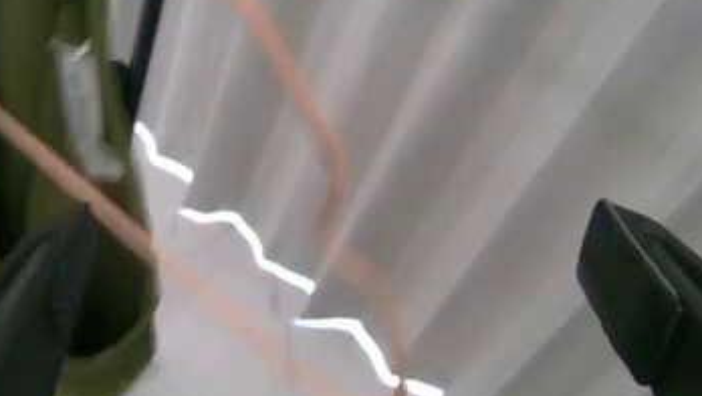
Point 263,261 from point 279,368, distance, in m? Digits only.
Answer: 0.30
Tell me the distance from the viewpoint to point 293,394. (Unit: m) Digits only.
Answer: 1.38
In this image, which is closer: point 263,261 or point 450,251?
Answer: point 450,251
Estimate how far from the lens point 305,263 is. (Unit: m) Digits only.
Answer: 1.56
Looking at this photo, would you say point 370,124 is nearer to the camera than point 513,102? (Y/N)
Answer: N
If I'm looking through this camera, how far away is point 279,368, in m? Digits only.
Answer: 1.42
